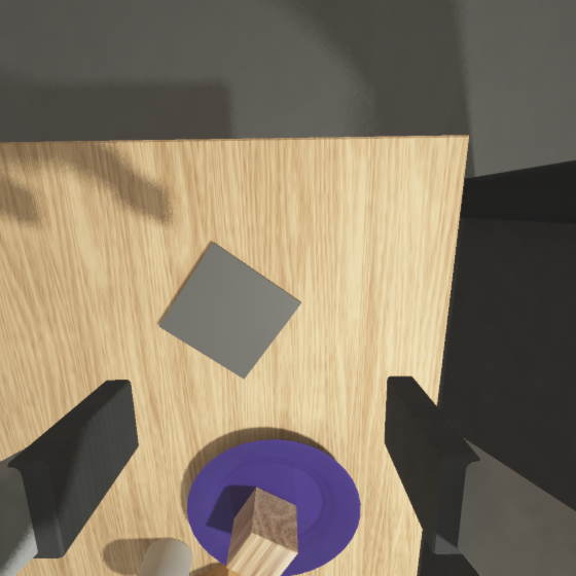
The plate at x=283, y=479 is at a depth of 32 centimeters.
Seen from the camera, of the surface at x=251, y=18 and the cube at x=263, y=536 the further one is the surface at x=251, y=18.
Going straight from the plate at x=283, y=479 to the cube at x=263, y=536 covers 5 centimeters.
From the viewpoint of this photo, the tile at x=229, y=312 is 27 centimeters away.
